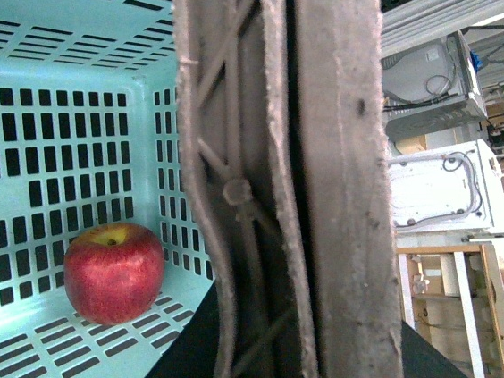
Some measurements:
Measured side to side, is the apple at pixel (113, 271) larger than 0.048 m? Yes.
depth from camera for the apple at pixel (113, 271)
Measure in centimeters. 26.3 cm.
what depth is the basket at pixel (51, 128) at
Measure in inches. 11.6 in.
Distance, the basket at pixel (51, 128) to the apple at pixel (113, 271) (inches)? 5.1 in.
